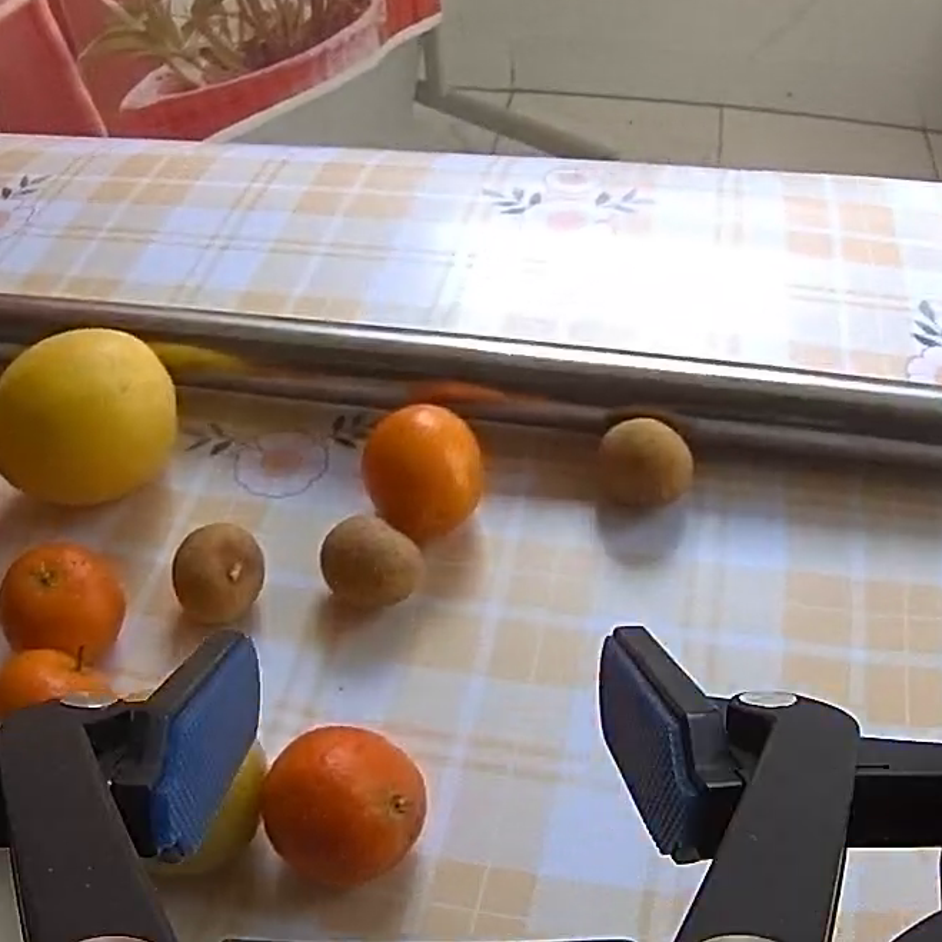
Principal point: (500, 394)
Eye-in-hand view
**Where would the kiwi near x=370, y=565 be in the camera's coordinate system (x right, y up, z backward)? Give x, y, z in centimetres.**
[-1.7, -4.6, -29.6]

